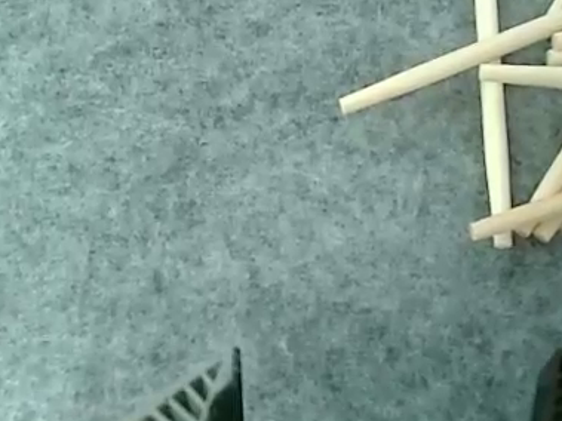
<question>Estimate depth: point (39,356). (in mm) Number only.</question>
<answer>152</answer>
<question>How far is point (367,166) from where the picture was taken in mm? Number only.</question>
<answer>153</answer>
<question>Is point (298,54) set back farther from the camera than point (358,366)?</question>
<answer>yes</answer>
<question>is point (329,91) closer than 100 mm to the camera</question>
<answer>no</answer>
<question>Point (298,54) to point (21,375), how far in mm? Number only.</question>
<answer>98</answer>
